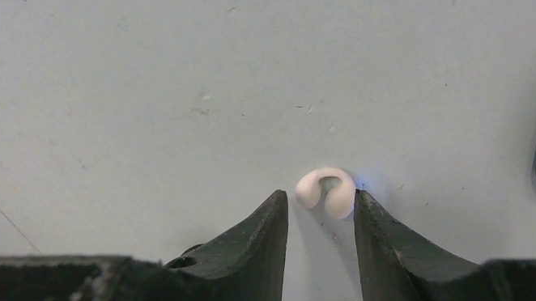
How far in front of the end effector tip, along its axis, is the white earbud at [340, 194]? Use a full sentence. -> The gripper's remaining advance to be level with the white earbud at [340, 194] is 1.1 centimeters.
